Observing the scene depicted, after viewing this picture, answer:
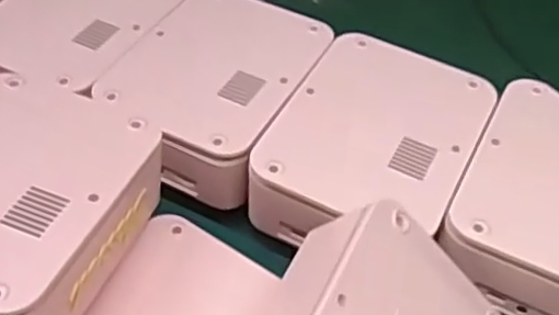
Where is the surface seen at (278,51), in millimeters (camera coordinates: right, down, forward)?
(0, -61, 416)

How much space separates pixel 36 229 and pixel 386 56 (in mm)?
225

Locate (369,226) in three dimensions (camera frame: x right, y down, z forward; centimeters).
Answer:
(3.8, 2.9, 30.0)

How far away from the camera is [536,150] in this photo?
0.371 m

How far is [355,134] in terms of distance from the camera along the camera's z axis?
374 mm

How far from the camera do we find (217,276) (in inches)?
13.30

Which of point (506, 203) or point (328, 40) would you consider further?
point (328, 40)

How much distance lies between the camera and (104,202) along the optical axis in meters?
0.300

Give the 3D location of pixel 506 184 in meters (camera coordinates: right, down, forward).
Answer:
(0.111, 0.013, 0.354)

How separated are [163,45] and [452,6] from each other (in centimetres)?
22.3

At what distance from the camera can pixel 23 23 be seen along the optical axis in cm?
42.3

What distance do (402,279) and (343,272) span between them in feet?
0.107

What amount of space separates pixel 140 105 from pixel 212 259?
0.306 ft

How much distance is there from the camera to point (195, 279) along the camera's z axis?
1.111 feet

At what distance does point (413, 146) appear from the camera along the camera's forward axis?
371mm

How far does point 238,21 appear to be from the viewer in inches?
17.15

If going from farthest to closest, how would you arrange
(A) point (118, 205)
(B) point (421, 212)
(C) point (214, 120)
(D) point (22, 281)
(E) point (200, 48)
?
(E) point (200, 48)
(C) point (214, 120)
(B) point (421, 212)
(A) point (118, 205)
(D) point (22, 281)

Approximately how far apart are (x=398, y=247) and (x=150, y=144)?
0.396 ft

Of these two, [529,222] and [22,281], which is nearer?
[22,281]

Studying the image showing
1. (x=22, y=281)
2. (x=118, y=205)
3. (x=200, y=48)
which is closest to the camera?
(x=22, y=281)

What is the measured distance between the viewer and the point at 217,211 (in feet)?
1.317

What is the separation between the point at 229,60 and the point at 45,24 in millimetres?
114

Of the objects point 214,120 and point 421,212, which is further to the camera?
point 214,120
